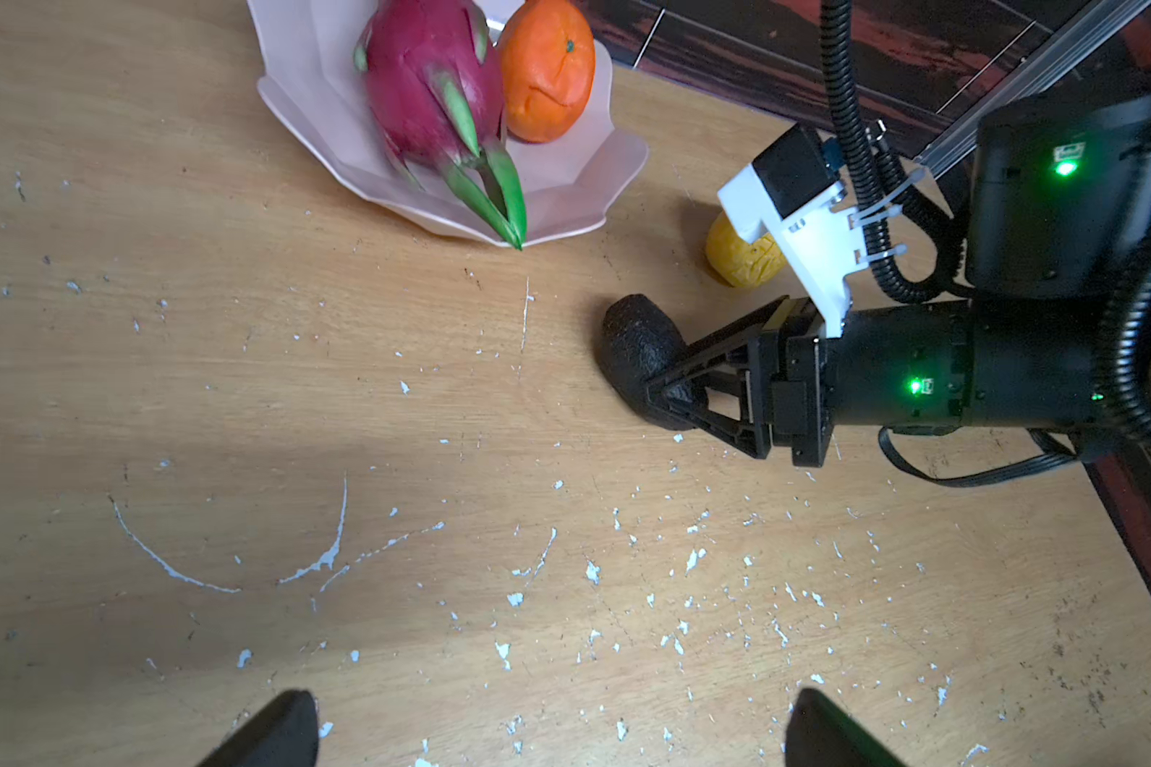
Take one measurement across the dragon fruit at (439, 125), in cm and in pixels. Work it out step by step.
Physical span ≈ 7.2 cm
Edge pixels: (383, 136), (504, 114)
Span in pixels = sqrt((504 - 383)^2 + (136 - 114)^2) = 123 px
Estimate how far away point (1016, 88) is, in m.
0.594
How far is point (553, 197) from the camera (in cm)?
34.3
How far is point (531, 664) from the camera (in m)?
0.256
